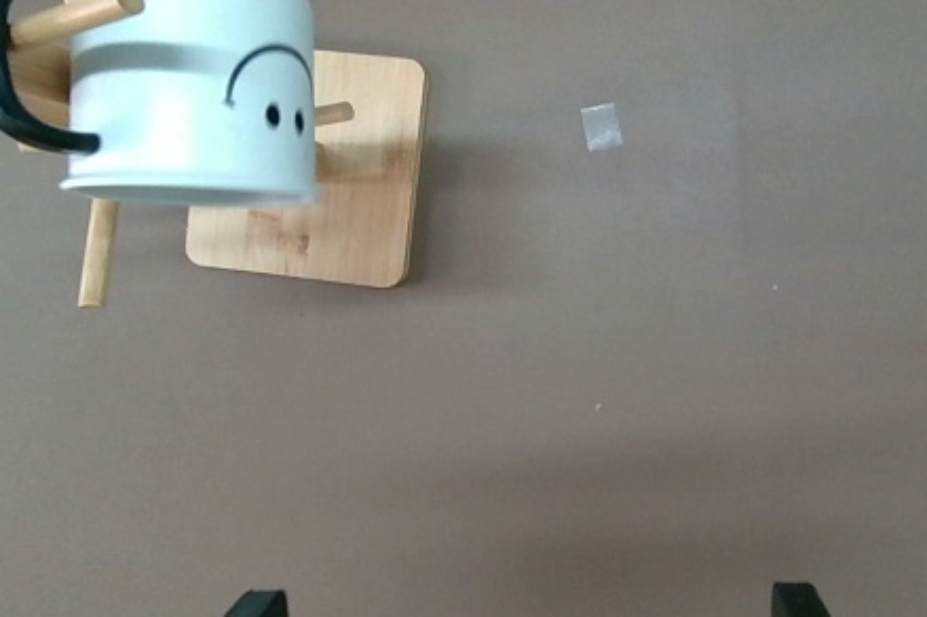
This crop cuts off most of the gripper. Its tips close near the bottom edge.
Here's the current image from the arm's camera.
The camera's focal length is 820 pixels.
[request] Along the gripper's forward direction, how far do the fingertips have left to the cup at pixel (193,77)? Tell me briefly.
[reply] 5.3 inches or so.
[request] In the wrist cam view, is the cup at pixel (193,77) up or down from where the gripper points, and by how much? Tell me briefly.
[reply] Around 5.1 inches up, I think.
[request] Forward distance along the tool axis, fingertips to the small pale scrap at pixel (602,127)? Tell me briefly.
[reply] Around 16.3 inches forward.
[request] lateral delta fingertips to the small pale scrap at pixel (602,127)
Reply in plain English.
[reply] 0.8 inches right to line up with the small pale scrap at pixel (602,127).
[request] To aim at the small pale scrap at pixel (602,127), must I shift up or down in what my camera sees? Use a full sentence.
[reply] Go up to aim at the small pale scrap at pixel (602,127).
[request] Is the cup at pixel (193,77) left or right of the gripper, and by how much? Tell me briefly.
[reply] 5.1 inches left, more or less.
